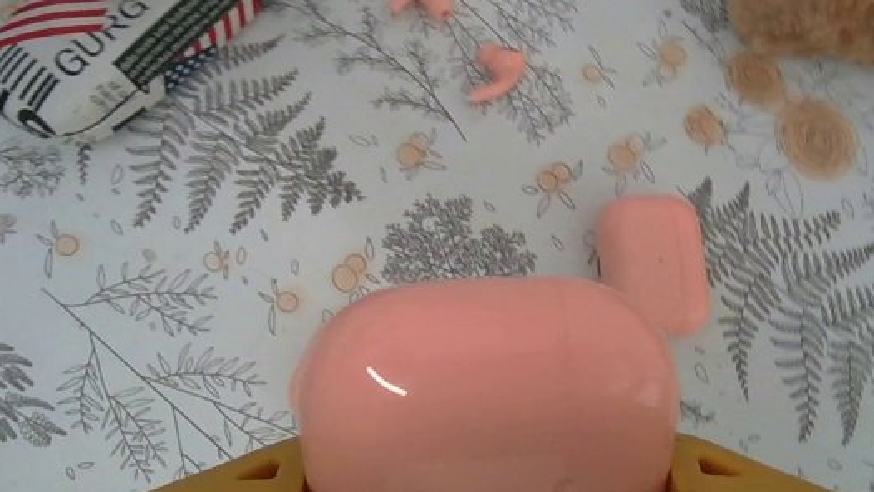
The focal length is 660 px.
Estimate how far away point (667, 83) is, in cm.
30.9
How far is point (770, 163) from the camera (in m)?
0.306
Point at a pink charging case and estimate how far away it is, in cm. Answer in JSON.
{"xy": [487, 419], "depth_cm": 6.8}
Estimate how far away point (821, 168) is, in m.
0.308
